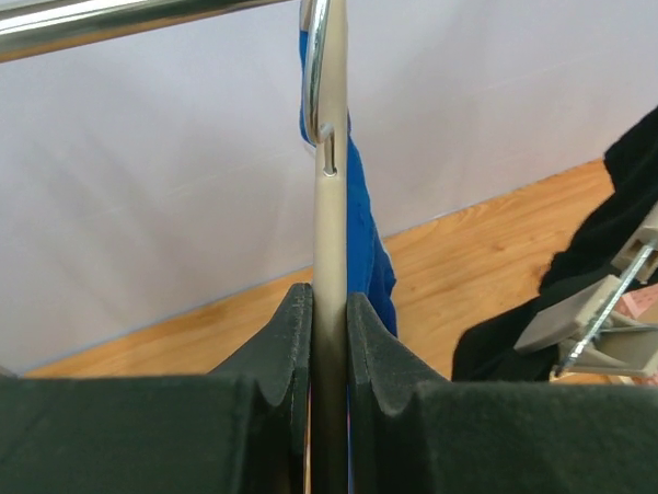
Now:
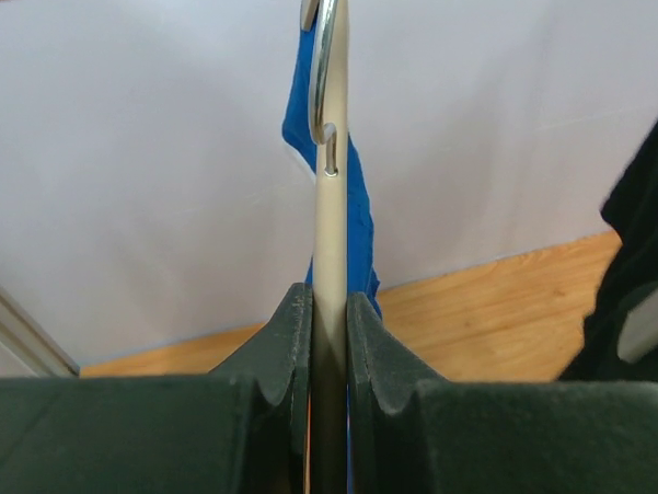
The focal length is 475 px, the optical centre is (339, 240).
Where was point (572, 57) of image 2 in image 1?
[505, 18]
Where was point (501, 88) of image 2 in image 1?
[435, 55]
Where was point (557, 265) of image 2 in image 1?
[495, 219]
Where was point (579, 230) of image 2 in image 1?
[517, 182]
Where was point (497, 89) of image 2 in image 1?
[431, 56]
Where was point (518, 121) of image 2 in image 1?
[453, 86]
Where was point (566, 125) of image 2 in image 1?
[501, 86]
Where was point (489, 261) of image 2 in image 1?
[430, 220]
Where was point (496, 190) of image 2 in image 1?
[434, 154]
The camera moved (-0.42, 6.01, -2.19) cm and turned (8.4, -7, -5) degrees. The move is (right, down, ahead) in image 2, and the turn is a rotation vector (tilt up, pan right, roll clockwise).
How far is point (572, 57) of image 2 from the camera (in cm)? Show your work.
Match in image 1: (505, 18)
Lens distortion: small
Corrected for the turn = (505, 18) rotated by (-8.4, 7, 5) degrees = (578, 106)
Shift in y = 106 - 57 = 49 px
Pixels from centre = 106 - 240 = -134 px
Depth = (focal length × move down - pixels from centre × move ahead) / shift = (475 × 6.01 - (-134) × (-2.19)) / 49 = (2854.75 - 293.46) / 49 = 2561.29 / 49 = 52.3 cm
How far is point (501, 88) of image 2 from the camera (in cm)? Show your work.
Match in image 1: (435, 55)
Lens distortion: small
Corrected for the turn = (435, 55) rotated by (-8.4, 7, 5) degrees = (504, 138)
Shift in y = 138 - 88 = 50 px
Pixels from centre = 138 - 240 = -102 px
Depth = (focal length × move down - pixels from centre × move ahead) / shift = (475 × 6.01 - (-102) × (-2.19)) / 50 = (2854.75 - 223.38) / 50 = 2631.37 / 50 = 52.6 cm
